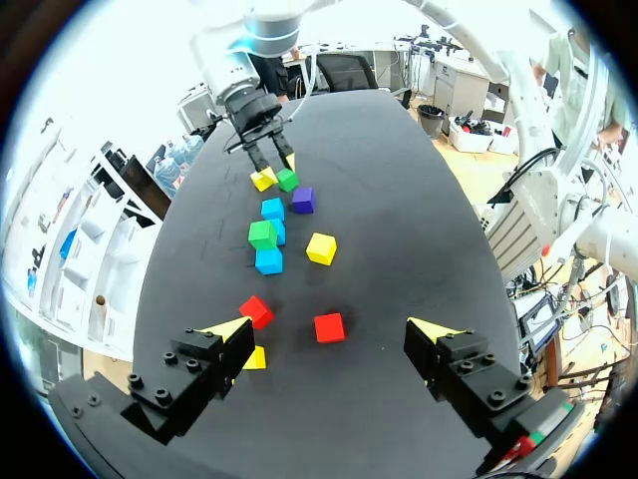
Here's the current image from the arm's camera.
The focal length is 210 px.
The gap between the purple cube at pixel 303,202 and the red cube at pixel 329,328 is 17 cm.
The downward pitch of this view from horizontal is 57°.
